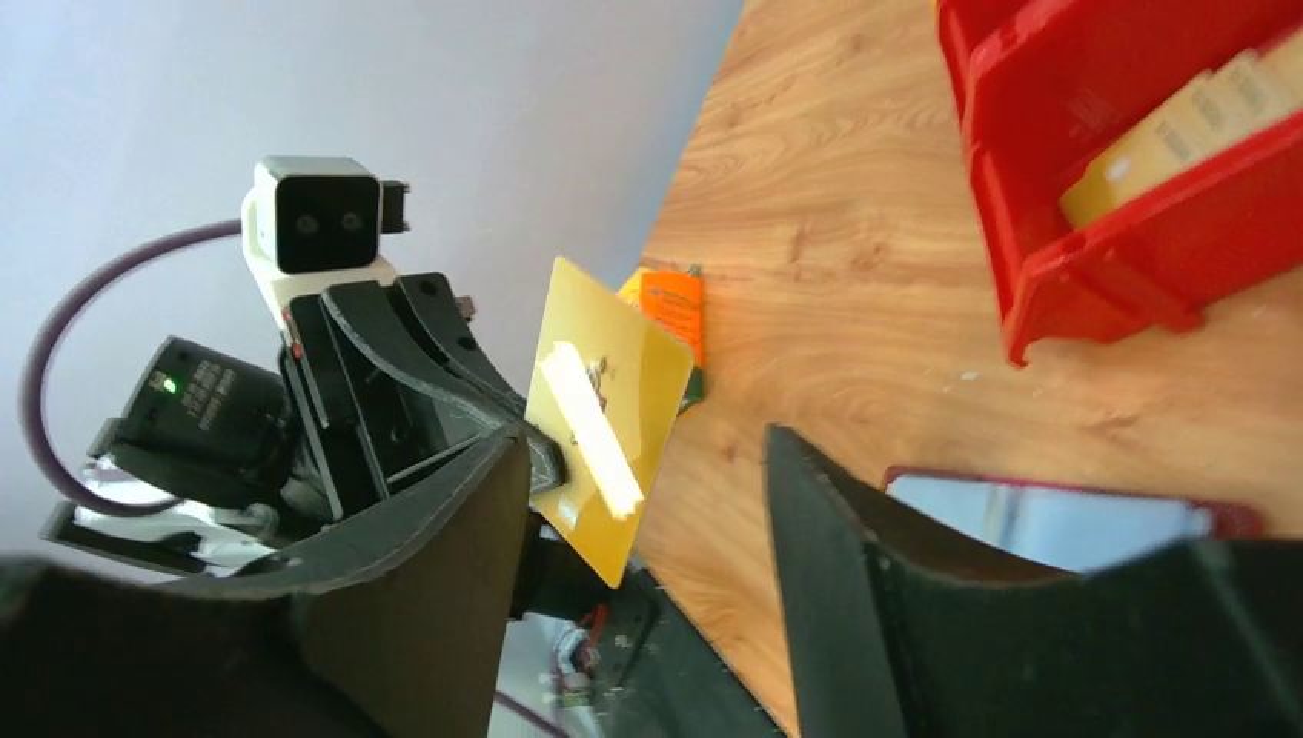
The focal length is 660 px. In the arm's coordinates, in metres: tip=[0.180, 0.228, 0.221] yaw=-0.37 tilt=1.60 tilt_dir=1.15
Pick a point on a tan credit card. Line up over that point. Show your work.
Tan credit card: at (635, 362)
Where the gripper would land: (1134, 637)
Offset right in the picture: about 0.002 m
Offset up in the picture: about 0.026 m
Picture right, in the arm's axes = (cos(yaw), sin(yaw)) = (cos(-0.37), sin(-0.37)) = (0.932, -0.362)
Picture up, in the arm's axes = (-sin(yaw), cos(yaw)) = (0.362, 0.932)
Move = offset right * picture right + offset up * picture up = 0.002 * (0.932, -0.362) + 0.026 * (0.362, 0.932) = (0.011, 0.024) m
Goal = tip + move = (0.180, 0.228) + (0.011, 0.024) = (0.191, 0.252) m
Length of the move = sqrt(0.011^2 + 0.024^2) = 0.026 m
Lined up before the move (within 0.02 m)? 0.026 >= 0.02, so no
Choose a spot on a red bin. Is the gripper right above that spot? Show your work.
Red bin: at (1065, 65)
Where the gripper would land: (1134, 637)
Offset right in the picture: about 0.104 m, ignoring height (the point only appears left of the landing spot because of the viewpoint)
Offset up in the picture: about 0.195 m
Picture right, in the arm's axes = (cos(yaw), sin(yaw)) = (cos(-0.37), sin(-0.37)) = (0.932, -0.362)
Picture up, in the arm's axes = (-sin(yaw), cos(yaw)) = (0.362, 0.932)
Move = offset right * picture right + offset up * picture up = 0.104 * (0.932, -0.362) + 0.195 * (0.362, 0.932) = (0.168, 0.144) m
Goal = tip + move = (0.180, 0.228) + (0.168, 0.144) = (0.348, 0.372) m
Length of the move = sqrt(0.168^2 + 0.144^2) = 0.221 m
Lined up (within 0.02 m)? 0.221 >= 0.02, so no
